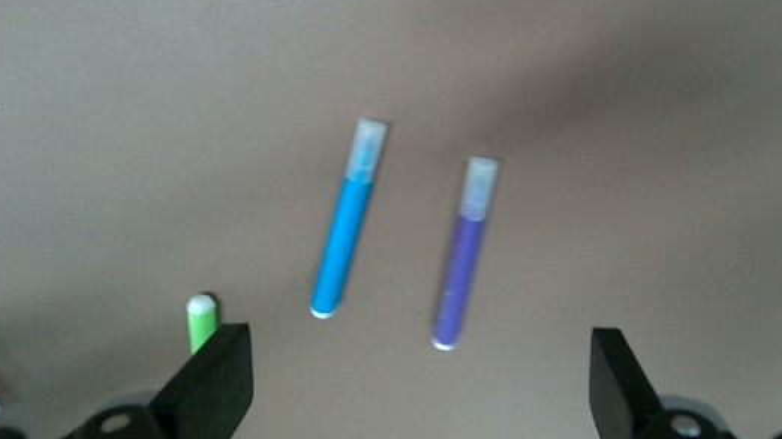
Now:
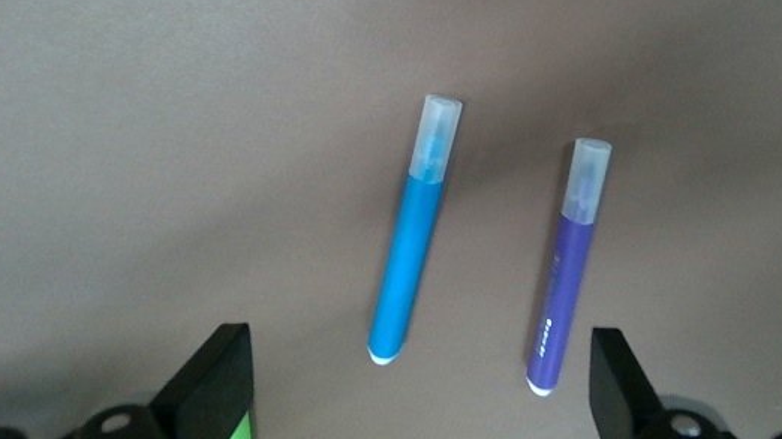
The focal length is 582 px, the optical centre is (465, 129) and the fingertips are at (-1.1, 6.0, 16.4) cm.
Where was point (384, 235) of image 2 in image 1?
[326, 220]
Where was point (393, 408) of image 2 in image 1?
[328, 353]
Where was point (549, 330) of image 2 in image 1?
[449, 299]
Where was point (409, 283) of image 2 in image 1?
[343, 258]
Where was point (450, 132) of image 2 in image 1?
[377, 147]
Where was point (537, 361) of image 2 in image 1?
[440, 323]
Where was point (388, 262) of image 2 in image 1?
[328, 241]
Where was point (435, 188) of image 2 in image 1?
[365, 187]
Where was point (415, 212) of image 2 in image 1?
[349, 205]
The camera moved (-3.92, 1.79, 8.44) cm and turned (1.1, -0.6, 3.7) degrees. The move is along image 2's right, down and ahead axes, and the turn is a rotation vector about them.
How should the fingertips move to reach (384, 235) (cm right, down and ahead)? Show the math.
Match in image 1: (326, 220)
Lens distortion: small
Corrected for the turn = (326, 220) rotated by (-1.1, 0.6, -3.7) degrees = (338, 240)
Shift in x = 338 − 384 = -46 px
Pixels from centre = 338 − 465 = -127 px
Depth = (focal length × move right − pixels from centre × move ahead) ÷ shift = (582 × (-3.92) − (-127) × 8.44) ÷ (-46) = (-2281.44 − (-1071.88)) ÷ (-46) = -1209.56 ÷ (-46) = 26.3 cm
Right of the camera = (x − centre x) × depth ÷ focal length = (384 − 465) × 26.3 ÷ 582 = -3.7 cm
Down from the camera = (y − centre y) × depth ÷ focal length = (235 − 129) × 26.3 ÷ 582 = 4.8 cm
From the fingertips = (right, down, depth) − fingertips = (-3.7, 4.8, 26.3) − (-1.1, 6.0, 16.4) = (-2.6, -1.2, 9.9) cm
Between the fingers? no
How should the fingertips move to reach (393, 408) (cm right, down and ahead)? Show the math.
Match in image 1: (328, 353)
Lens distortion: small
Corrected for the turn = (328, 353) rotated by (-1.1, 0.6, -3.7) degrees = (349, 374)
Shift in x = 349 − 393 = -44 px
Pixels from centre = 349 − 465 = -116 px
Depth = (focal length × move right − pixels from centre × move ahead) ÷ shift = (582 × (-3.92) − (-116) × 8.44) ÷ (-44) = (-2281.44 − (-979.04)) ÷ (-44) = -1302.4 ÷ (-44) = 29.6 cm
Right of the camera = (x − centre x) × depth ÷ focal length = (393 − 465) × 29.6 ÷ 582 = -3.7 cm
Down from the camera = (y − centre y) × depth ÷ focal length = (408 − 129) × 29.6 ÷ 582 = 14.2 cm
From the fingertips = (right, down, depth) − fingertips = (-3.7, 14.2, 29.6) − (-1.1, 6.0, 16.4) = (-2.6, 8.2, 13.2) cm
Between the fingers? no
